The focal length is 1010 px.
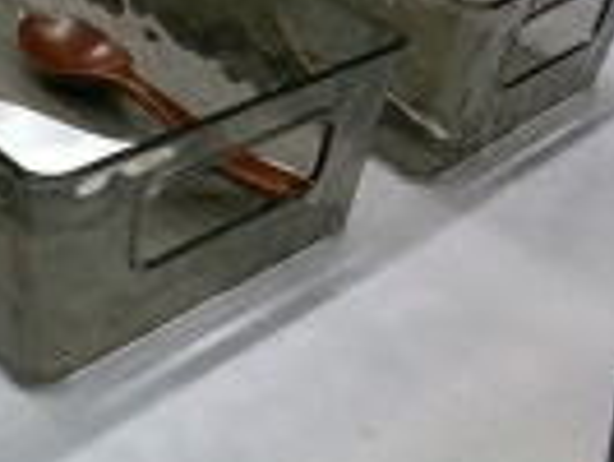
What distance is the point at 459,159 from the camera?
435mm

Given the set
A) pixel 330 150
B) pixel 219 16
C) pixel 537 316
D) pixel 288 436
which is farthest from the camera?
pixel 219 16

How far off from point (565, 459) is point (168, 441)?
0.398 ft

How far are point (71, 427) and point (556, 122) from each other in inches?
11.35

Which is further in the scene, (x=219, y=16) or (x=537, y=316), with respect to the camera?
(x=219, y=16)

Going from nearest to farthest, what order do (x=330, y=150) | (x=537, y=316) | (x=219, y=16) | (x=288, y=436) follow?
(x=288, y=436) → (x=330, y=150) → (x=537, y=316) → (x=219, y=16)

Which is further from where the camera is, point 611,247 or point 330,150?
point 611,247

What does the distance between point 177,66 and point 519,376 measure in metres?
0.19

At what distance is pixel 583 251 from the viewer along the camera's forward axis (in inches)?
15.90

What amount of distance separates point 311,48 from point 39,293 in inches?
5.85

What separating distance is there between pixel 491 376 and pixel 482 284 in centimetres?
4.9

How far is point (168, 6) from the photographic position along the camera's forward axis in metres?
0.41

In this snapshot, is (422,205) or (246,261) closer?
(246,261)

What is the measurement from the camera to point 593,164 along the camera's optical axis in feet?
1.50

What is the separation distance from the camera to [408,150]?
0.42 metres

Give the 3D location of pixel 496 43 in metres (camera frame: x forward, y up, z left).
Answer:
(0.396, 0.068, -0.067)

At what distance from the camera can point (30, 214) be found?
0.25 metres

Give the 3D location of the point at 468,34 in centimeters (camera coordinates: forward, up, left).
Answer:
(38.3, 6.9, -5.6)

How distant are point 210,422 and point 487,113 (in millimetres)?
197

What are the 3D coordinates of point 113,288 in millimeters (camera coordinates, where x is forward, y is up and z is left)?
(286, -17, 56)

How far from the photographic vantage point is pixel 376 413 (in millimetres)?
311

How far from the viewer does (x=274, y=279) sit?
0.35 meters

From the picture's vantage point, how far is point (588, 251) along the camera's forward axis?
40.5 cm
